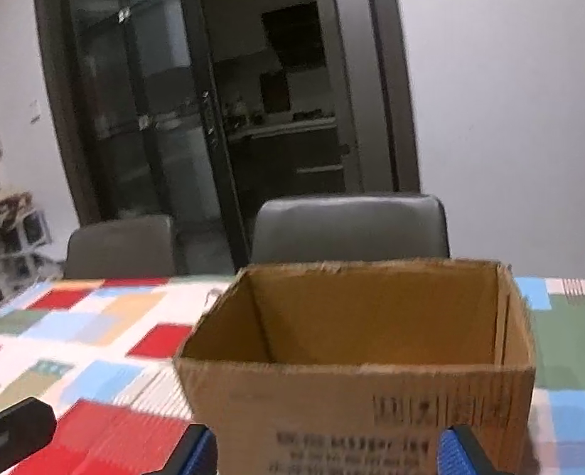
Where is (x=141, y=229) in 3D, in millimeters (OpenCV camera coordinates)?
(-337, -26, 946)

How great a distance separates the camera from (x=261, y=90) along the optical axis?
3931 millimetres

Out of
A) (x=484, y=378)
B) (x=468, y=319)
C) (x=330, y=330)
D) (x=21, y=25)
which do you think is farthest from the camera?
(x=21, y=25)

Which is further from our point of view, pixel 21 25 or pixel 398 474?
pixel 21 25

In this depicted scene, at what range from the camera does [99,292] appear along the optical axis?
2.914 feet

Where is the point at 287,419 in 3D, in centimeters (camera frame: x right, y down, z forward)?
(-0.4, 11.7, 26.6)

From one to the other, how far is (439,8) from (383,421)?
128.0 centimetres

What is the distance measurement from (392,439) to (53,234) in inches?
89.02

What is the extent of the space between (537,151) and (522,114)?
0.12 m

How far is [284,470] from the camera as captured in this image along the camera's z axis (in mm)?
290

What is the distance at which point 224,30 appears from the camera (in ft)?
11.65

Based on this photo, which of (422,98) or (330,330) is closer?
(330,330)

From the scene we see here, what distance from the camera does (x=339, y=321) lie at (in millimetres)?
395

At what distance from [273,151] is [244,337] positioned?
3.35 metres

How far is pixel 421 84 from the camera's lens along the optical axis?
1.26 meters

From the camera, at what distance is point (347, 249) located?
772 millimetres

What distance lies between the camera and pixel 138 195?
76.77 inches

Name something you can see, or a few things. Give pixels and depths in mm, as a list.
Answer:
- open brown cardboard box (364, 377): 234 mm
